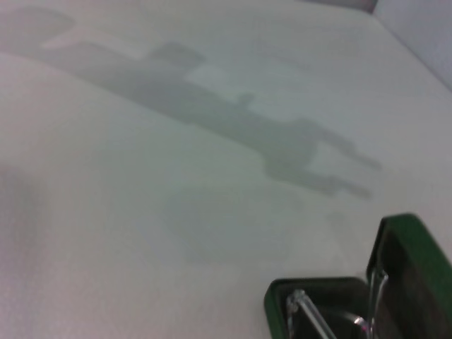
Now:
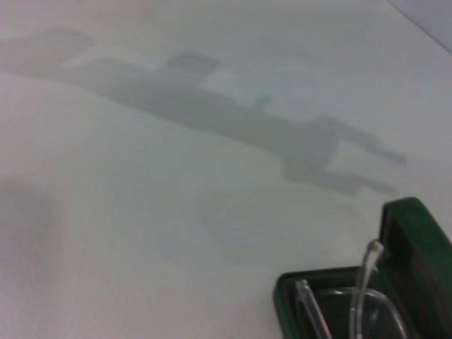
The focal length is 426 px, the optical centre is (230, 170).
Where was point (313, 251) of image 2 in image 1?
[304, 260]
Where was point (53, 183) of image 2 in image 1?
[42, 171]
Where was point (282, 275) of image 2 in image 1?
[274, 280]
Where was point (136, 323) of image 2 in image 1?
[124, 321]
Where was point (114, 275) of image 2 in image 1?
[103, 271]
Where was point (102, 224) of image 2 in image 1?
[92, 217]
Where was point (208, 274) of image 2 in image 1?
[199, 276]
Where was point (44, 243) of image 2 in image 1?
[31, 232]
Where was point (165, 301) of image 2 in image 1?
[154, 301]
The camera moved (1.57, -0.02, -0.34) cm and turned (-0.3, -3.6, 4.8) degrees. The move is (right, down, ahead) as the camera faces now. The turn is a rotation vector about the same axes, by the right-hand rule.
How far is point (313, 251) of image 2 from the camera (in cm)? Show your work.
In image 1: (304, 260)
Lens distortion: small
Corrected for the turn = (304, 260) rotated by (0.3, 3.6, -4.8) degrees = (339, 251)
Disparity in x = 339 - 313 = 26 px
Pixels from centre = 339 - 230 = 109 px
Depth = (focal length × move right - pixels from centre × move ahead) / disparity = (426 × 1.57 - 109 × (-0.34)) / 26 = (668.82 - (-37.06)) / 26 = 705.88 / 26 = 27.1 cm
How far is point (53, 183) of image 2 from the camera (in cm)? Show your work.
In image 1: (42, 171)
Lens distortion: small
Corrected for the turn = (42, 171) rotated by (0.3, 3.6, -4.8) degrees = (74, 183)
Disparity in x = 74 - 53 = 21 px
Pixels from centre = 74 - 230 = -156 px
Depth = (focal length × move right - pixels from centre × move ahead) / disparity = (426 × 1.57 - (-156) × (-0.34)) / 21 = (668.82 - 53.04) / 21 = 615.78 / 21 = 29.3 cm
